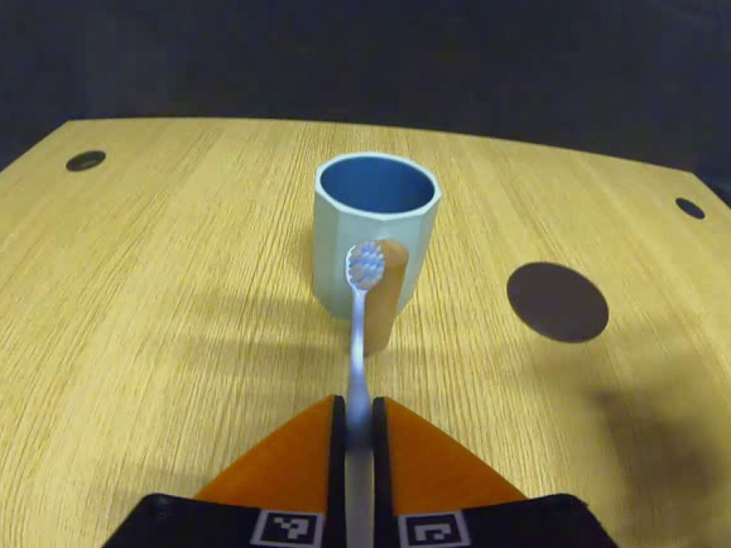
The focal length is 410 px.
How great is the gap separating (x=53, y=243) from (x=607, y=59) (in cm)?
73.0

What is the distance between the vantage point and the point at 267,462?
0.345 ft

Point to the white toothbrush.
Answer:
(359,326)

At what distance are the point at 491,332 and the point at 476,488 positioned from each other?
0.206 metres

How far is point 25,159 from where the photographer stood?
41.7 centimetres

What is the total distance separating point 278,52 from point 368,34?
12.0 centimetres

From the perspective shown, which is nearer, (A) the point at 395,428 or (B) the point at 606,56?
(A) the point at 395,428

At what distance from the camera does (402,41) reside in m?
0.424

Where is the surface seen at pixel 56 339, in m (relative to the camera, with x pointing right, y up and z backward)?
(-0.232, -0.064, -0.237)

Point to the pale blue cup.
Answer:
(376,226)

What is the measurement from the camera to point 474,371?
25.8 centimetres

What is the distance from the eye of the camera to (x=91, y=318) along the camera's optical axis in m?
0.256

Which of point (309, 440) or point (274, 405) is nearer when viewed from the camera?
point (309, 440)

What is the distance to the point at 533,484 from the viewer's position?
19.8cm

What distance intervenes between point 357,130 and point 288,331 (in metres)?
0.371

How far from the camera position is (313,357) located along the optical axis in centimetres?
26.1

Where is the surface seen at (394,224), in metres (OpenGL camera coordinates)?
(0.016, 0.031, -0.221)

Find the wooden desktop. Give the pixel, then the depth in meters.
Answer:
(82, 312), 0.259 meters

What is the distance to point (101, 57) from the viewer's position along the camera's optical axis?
0.413 m

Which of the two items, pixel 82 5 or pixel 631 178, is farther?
pixel 631 178
